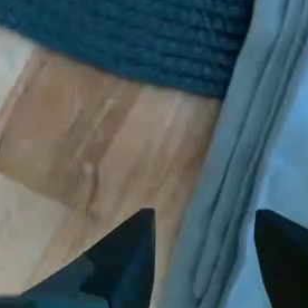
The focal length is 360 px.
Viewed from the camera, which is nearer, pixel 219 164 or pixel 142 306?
pixel 142 306

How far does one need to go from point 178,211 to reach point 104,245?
5.3 centimetres

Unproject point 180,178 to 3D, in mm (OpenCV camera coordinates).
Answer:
(9, 8, 126)

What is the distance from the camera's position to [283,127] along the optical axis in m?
0.119

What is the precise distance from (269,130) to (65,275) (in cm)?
8.3

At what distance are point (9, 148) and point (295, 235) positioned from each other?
0.089m

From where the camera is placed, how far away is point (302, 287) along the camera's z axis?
74 millimetres

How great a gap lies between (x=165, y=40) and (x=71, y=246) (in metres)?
0.076

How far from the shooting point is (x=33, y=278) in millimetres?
122

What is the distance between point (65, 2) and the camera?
4.47 inches

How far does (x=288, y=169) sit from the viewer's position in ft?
0.397

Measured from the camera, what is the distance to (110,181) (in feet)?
0.405

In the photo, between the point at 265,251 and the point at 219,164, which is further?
the point at 219,164

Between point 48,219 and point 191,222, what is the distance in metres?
0.048

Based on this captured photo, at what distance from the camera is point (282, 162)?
120mm

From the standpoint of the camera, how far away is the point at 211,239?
125 millimetres

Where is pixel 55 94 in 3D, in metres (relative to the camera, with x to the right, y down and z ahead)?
(-0.031, -0.019, 0.118)

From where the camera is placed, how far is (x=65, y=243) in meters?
0.123

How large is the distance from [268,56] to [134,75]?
0.045 meters

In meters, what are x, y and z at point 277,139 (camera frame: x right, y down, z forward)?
(0.042, -0.005, 0.119)

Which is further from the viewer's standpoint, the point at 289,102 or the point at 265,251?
the point at 289,102
